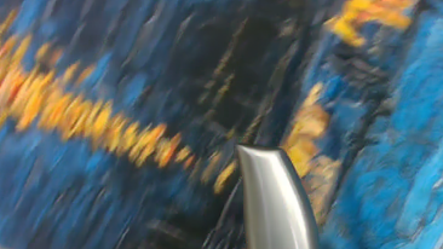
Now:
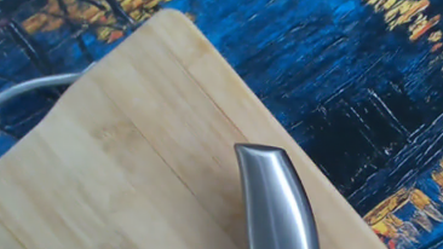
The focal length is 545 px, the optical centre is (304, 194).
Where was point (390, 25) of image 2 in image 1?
[140, 162]
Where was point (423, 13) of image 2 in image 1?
[162, 137]
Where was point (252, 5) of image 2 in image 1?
[12, 198]
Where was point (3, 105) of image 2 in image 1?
out of view
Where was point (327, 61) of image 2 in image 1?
[100, 217]
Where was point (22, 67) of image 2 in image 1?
out of view
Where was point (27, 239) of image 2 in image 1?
out of view
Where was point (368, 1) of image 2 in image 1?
[111, 150]
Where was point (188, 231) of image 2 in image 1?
out of view
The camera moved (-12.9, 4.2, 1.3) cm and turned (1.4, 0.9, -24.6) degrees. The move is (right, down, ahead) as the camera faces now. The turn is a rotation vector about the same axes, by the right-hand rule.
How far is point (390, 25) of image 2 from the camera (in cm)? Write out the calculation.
Match in image 1: (140, 162)
Lens distortion: small
Corrected for the turn = (140, 162) rotated by (-1.4, -0.9, 24.6) degrees = (157, 108)
Parallax in x = 157 − 390 = -233 px
Pixels from centre = 157 − 304 = -147 px
Depth = (focal length × move right − pixels from centre × move ahead) ÷ parallax = (545 × (-12.9) − (-147) × 1.3) ÷ (-233) = (-7030.5 − (-191.1)) ÷ (-233) = -6839.4 ÷ (-233) = 29.4 cm
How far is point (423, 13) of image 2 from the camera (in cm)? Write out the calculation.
Match in image 1: (162, 137)
Lens distortion: small
Corrected for the turn = (162, 137) rotated by (-1.4, -0.9, 24.6) degrees = (187, 94)
Parallax in x = 187 − 423 = -236 px
Pixels from centre = 187 − 304 = -117 px
Depth = (focal length × move right − pixels from centre × move ahead) ÷ parallax = (545 × (-12.9) − (-117) × 1.3) ÷ (-236) = (-7030.5 − (-152.1)) ÷ (-236) = -6878.4 ÷ (-236) = 29.1 cm
